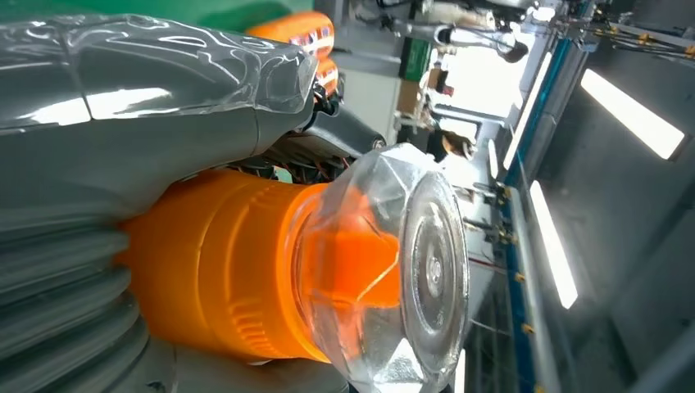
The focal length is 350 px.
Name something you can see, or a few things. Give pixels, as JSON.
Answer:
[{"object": "bottle", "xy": [344, 279]}]

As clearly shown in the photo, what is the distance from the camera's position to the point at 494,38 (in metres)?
1.182
